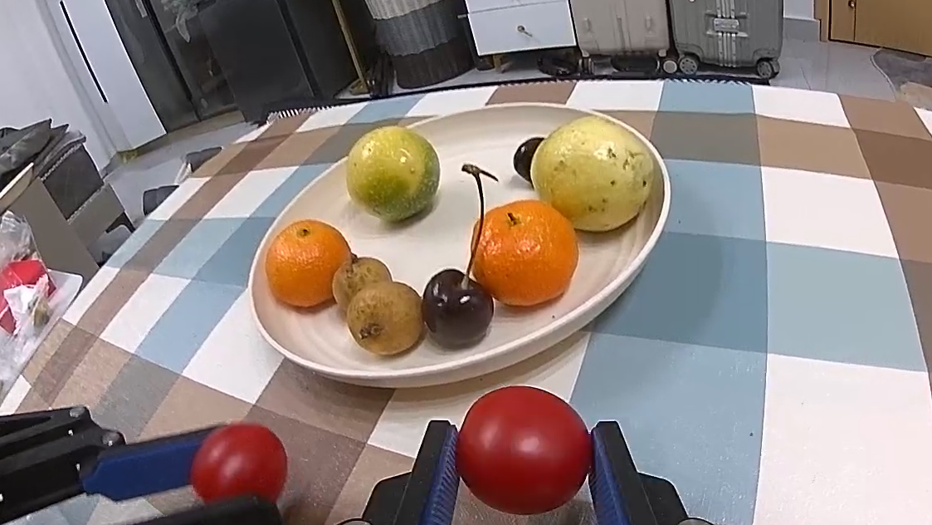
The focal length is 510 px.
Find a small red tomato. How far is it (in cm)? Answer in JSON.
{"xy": [523, 444], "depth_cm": 10.9}
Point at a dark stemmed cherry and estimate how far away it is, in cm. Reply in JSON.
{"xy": [458, 306], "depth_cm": 17.7}
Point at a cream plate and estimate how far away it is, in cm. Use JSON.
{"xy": [486, 137], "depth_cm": 28.7}
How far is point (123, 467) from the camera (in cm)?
11.9
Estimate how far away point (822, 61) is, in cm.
136.0
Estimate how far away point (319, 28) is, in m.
1.673
